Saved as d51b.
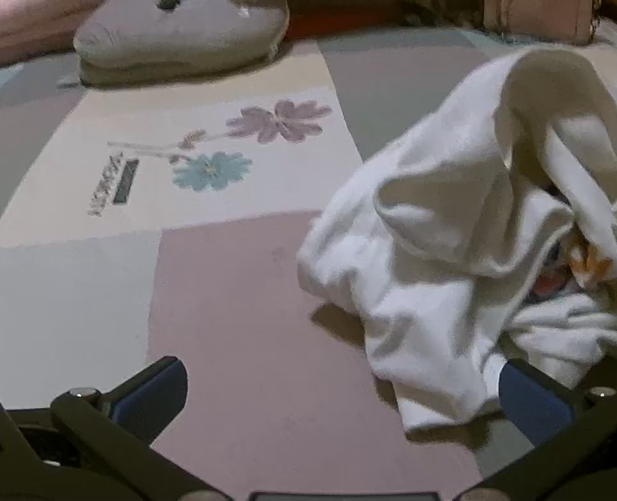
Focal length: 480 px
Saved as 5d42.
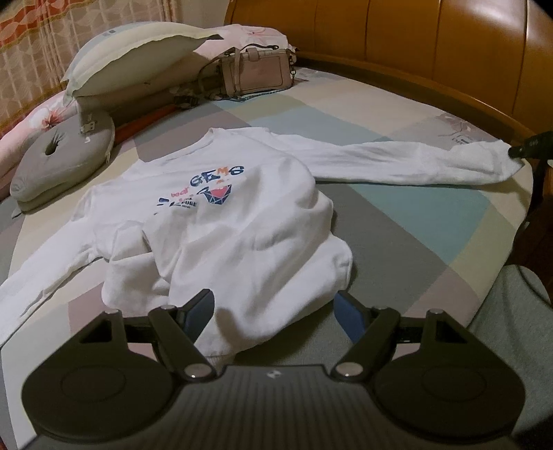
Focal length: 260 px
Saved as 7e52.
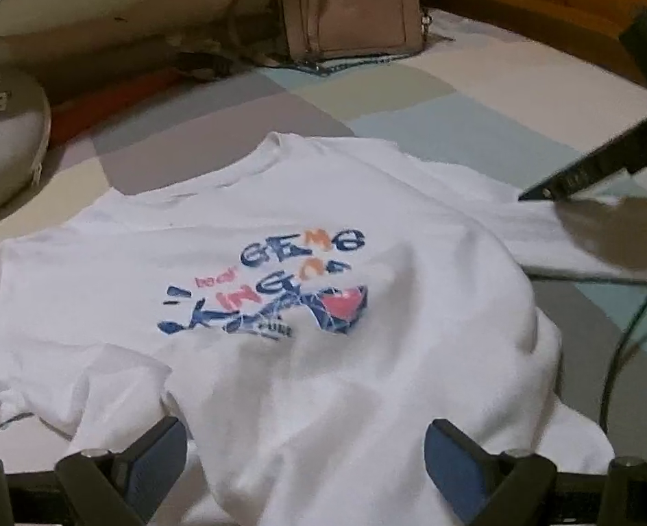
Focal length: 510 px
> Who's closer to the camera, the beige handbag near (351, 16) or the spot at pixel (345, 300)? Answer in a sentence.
That's the spot at pixel (345, 300).
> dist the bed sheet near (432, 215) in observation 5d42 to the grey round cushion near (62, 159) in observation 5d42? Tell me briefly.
Somewhere around 70.3 cm.
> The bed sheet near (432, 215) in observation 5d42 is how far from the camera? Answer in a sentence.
It's roughly 29.6 cm from the lens.
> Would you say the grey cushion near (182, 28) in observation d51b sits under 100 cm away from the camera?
yes
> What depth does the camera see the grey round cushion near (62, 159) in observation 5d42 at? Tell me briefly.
Looks like 41.1 cm.
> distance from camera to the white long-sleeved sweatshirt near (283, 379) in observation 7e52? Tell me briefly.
Approximately 21.7 cm.
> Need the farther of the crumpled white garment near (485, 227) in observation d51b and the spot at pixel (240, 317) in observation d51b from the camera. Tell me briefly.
the spot at pixel (240, 317) in observation d51b
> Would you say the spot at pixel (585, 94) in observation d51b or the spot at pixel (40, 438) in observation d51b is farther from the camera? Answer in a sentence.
The spot at pixel (585, 94) in observation d51b is deeper.
